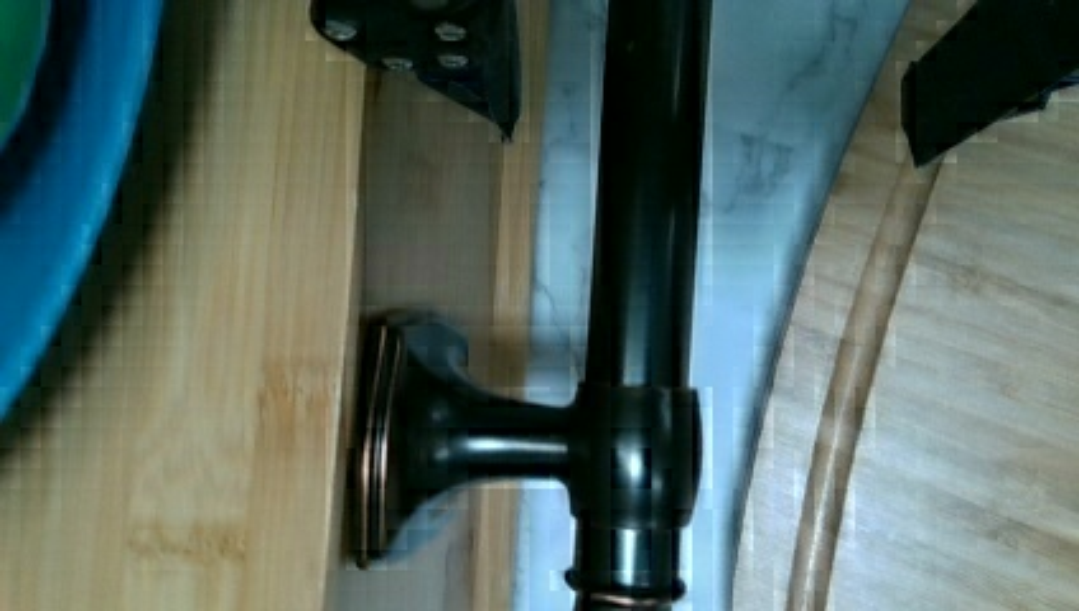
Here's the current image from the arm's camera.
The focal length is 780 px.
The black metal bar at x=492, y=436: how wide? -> About 1.5 cm.
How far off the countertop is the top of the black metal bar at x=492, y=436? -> Its top is 9.0 cm up.
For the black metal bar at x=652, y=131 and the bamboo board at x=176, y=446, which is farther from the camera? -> That's the black metal bar.
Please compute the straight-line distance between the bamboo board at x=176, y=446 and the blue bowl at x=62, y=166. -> Just about 4.7 cm.
